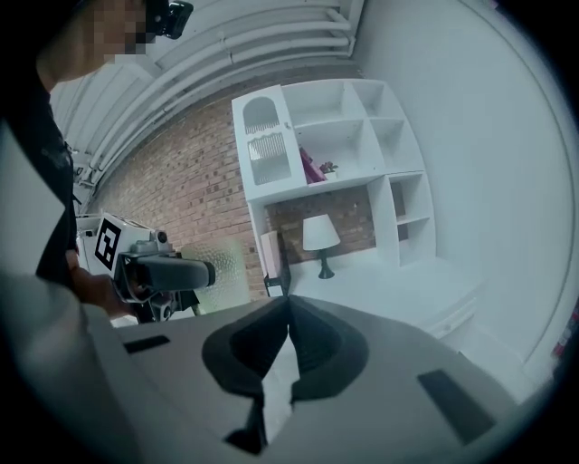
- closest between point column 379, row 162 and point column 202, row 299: Point column 202, row 299.
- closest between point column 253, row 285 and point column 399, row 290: Point column 399, row 290.
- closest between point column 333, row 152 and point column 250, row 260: Point column 333, row 152.
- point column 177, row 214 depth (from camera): 1003 mm.
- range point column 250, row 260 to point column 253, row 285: 199 mm.
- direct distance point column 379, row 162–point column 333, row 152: 329 mm.
